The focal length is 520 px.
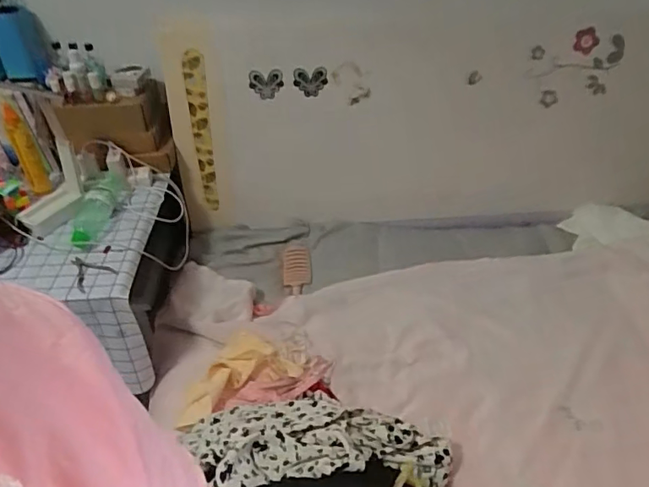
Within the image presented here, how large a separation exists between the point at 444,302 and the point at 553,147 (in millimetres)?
559

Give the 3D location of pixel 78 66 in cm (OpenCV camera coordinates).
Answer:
(-54.1, -38.9, 113.9)

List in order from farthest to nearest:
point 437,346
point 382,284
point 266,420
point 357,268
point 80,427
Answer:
point 357,268 > point 382,284 > point 437,346 > point 266,420 > point 80,427

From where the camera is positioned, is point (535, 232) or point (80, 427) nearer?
point (80, 427)

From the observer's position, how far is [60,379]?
0.740ft

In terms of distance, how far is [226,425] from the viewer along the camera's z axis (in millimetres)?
935

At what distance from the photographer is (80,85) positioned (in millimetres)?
1121

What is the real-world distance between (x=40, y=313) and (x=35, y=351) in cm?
2.0

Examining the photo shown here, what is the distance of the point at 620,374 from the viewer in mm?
1022

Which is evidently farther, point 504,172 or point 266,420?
point 504,172

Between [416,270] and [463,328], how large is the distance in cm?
20.8

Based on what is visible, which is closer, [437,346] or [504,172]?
[437,346]

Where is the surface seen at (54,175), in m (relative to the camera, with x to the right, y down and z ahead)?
(-0.634, -0.160, 1.216)

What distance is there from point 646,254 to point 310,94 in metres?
0.868

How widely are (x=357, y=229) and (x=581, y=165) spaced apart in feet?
2.083

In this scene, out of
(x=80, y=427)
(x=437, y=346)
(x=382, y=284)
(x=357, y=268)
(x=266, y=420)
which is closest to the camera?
(x=80, y=427)

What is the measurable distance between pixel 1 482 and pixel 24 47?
1.173 meters

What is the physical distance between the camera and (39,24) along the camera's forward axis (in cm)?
114.4

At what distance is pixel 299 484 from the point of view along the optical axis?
808 mm

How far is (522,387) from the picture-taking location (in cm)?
103.5

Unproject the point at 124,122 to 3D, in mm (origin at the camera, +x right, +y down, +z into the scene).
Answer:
(-455, -276, 1180)

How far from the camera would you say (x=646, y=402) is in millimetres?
976

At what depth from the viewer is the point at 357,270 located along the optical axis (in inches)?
52.69
